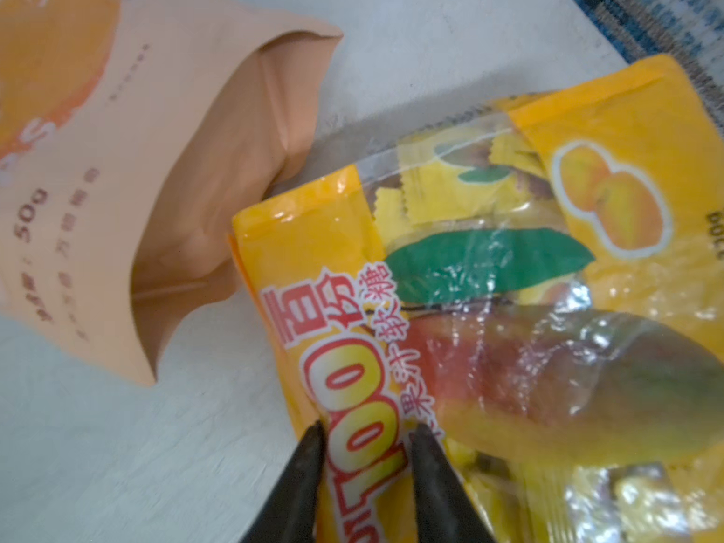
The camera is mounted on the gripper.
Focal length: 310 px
> Need to know if the point at (x=225, y=38) is further from the camera than the point at (x=229, y=488).
(A) Yes
(B) No
(B) No
> I want to know how far the yellow mango snack packet located at (x=604, y=283) is from the point at (x=225, y=38).
(A) 85 mm
(B) 130 mm
(C) 56 mm
(B) 130 mm
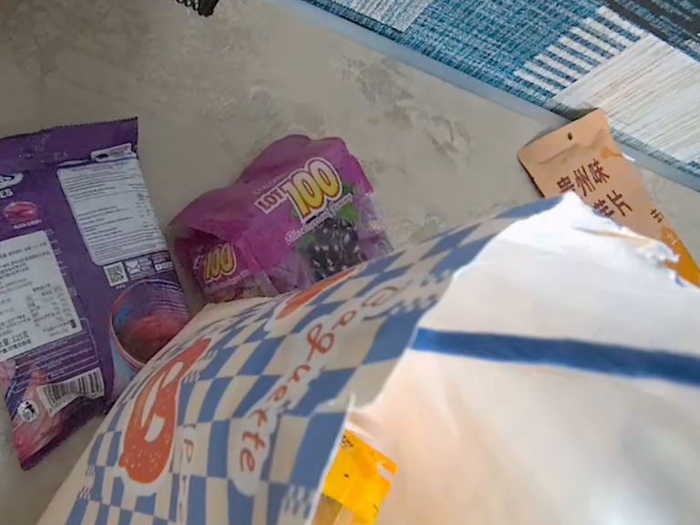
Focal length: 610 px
> Need to know if the point at (x=193, y=57) is further from the camera than the point at (x=472, y=85).
(A) No
(B) Yes
(A) No
> I want to know how far the point at (x=472, y=85) is from the point at (x=554, y=26).
(A) 87 mm
(B) 41 mm
(A) 87 mm
